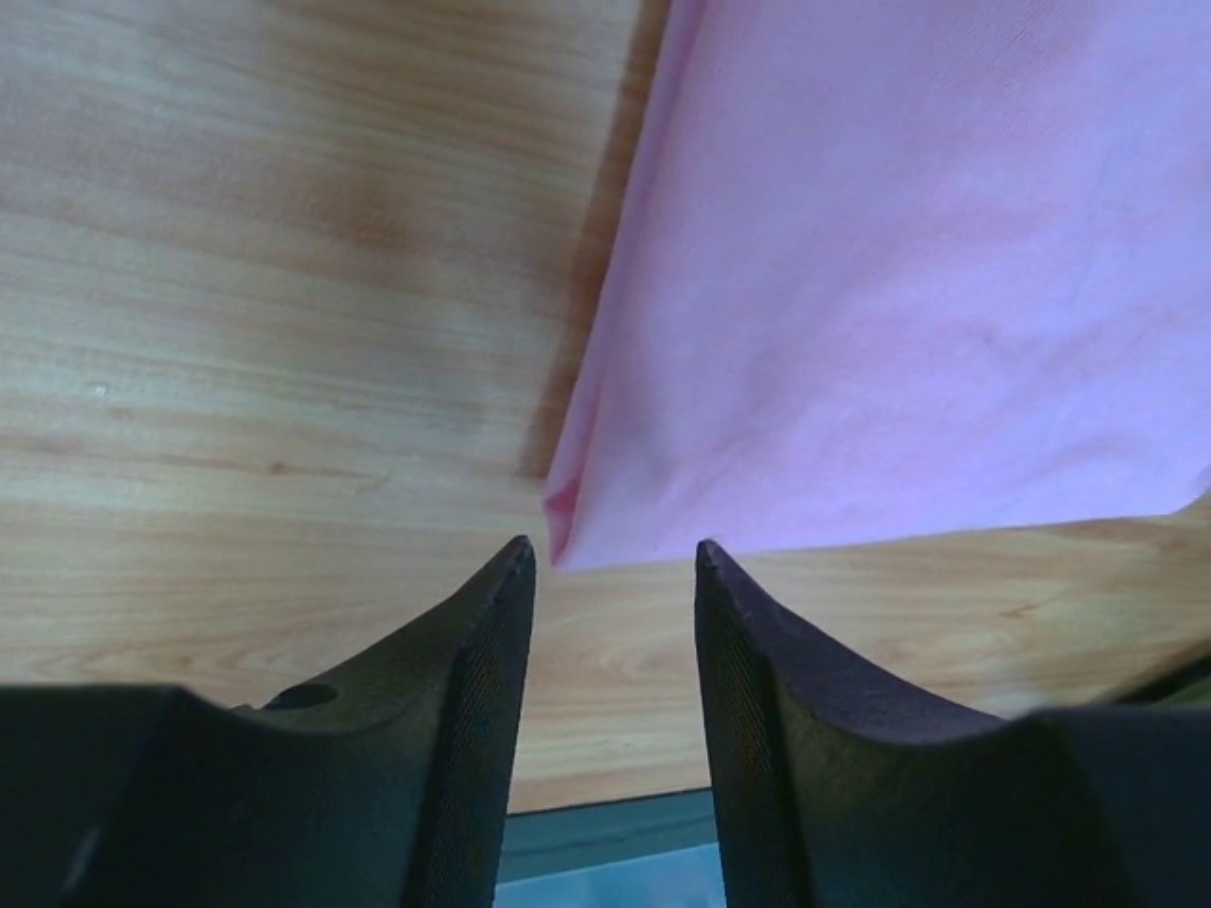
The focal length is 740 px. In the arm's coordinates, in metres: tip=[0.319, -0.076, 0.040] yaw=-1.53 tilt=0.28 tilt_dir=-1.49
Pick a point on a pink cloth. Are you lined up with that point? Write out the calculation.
Pink cloth: pixel (905, 297)
Spot straight below the gripper: (584, 475)
Offset right in the image ≈ 0.064 m
Offset up in the image ≈ 0.038 m
Image right, in the arm's axes = (cos(yaw), sin(yaw)) = (cos(-1.53), sin(-1.53)) = (0.041, -0.999)
Image up, in the arm's axes = (-sin(yaw), cos(yaw)) = (0.999, 0.041)
Move = offset right × image right + offset up × image up = 0.064 × (0.041, -0.999) + 0.038 × (0.999, 0.041) = (0.041, -0.062) m
Target = tip + move = (0.319, -0.076) + (0.041, -0.062) = (0.360, -0.138) m
Distance to move = √(0.041² + (-0.062)²) = 0.074 m
Lined up (within 0.02 m)? 0.074 ≥ 0.02, so no
